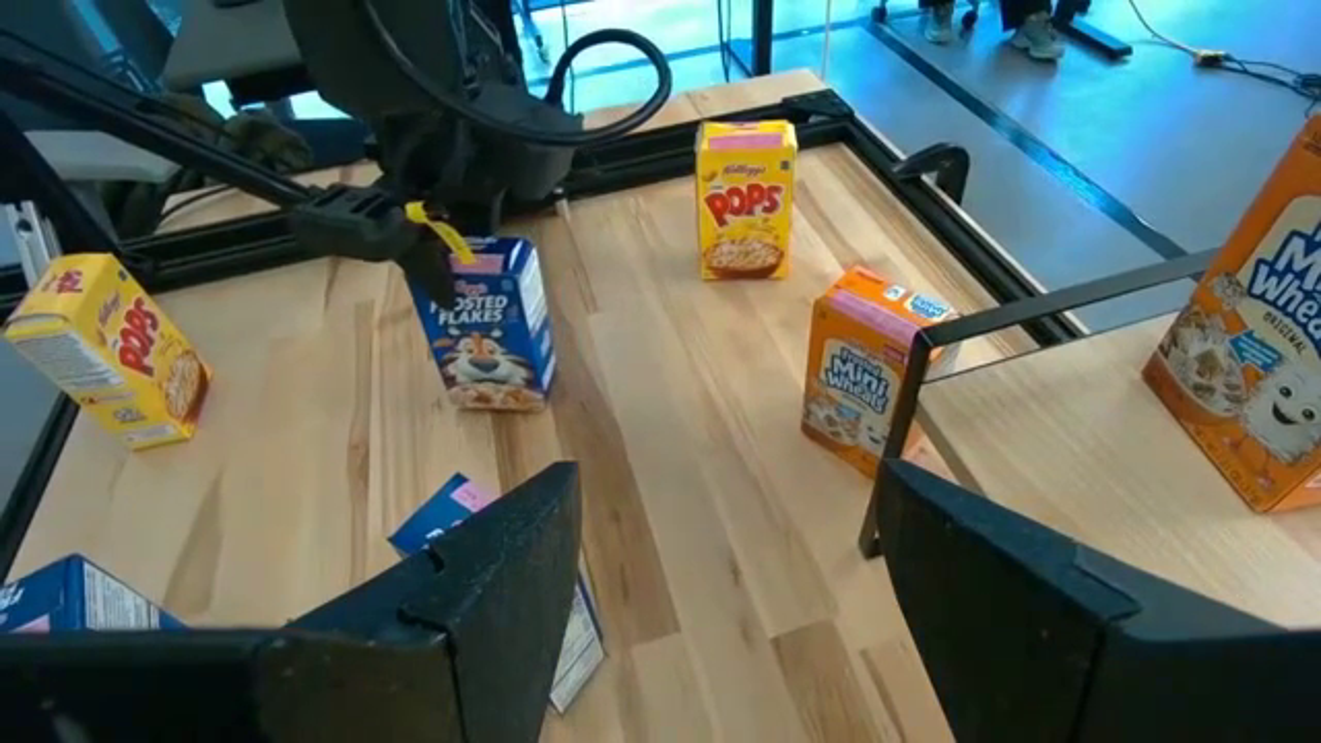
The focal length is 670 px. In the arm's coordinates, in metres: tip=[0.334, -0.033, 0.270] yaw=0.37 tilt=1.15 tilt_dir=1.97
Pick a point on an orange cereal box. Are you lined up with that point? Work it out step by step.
Orange cereal box: pixel (870, 316)
Going straight down, the gripper lands: below the image
Gap right in the image ≈ 0.082 m
Gap up in the image ≈ 0.213 m
Image right, in the arm's axes = (cos(yaw), sin(yaw)) = (cos(0.37), sin(0.37)) = (0.932, 0.362)
Image up, in the arm's axes = (-sin(yaw), cos(yaw)) = (-0.362, 0.932)
Move = gap right * image right + gap up * image up = 0.082 * (0.932, 0.362) + 0.213 * (-0.362, 0.932) = (-0.001, 0.228) m
Target = tip + move = (0.334, -0.033) + (-0.001, 0.228) = (0.333, 0.195) m
Length of the move = sqrt((-0.001)^2 + 0.228^2) = 0.228 m
Lined up (within 0.02 m)? 0.228 >= 0.02, so no
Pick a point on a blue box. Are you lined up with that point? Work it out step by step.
Blue box: pixel (71, 597)
Going straight down, the gripper lands: below the image
Gap right in the image ≈ -0.278 m
Gap up in the image ≈ 0.068 m
Image right, in the arm's axes = (cos(yaw), sin(yaw)) = (cos(0.37), sin(0.37)) = (0.932, 0.362)
Image up, in the arm's axes = (-sin(yaw), cos(yaw)) = (-0.362, 0.932)
Move = gap right * image right + gap up * image up = -0.278 * (0.932, 0.362) + 0.068 * (-0.362, 0.932) = (-0.284, -0.037) m
Target = tip + move = (0.334, -0.033) + (-0.284, -0.037) = (0.050, -0.070) m
Length of the move = sqrt((-0.284)^2 + (-0.037)^2) = 0.286 m
Lined up (within 0.02 m)? 0.286 >= 0.02, so no
